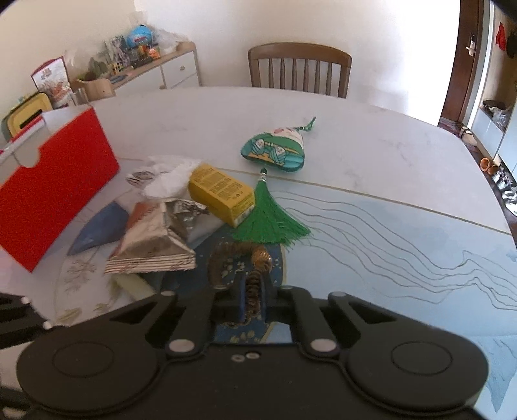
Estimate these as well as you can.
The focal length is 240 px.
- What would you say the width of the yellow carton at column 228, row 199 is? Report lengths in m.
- ~0.038 metres
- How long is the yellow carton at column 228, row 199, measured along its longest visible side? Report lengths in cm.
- ~7.0 centimetres
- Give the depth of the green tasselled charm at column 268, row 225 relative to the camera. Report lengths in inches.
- ~8.8 inches
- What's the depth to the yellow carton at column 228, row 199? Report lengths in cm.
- ~20.8 centimetres
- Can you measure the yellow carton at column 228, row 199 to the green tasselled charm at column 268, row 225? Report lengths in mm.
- ~45 millimetres
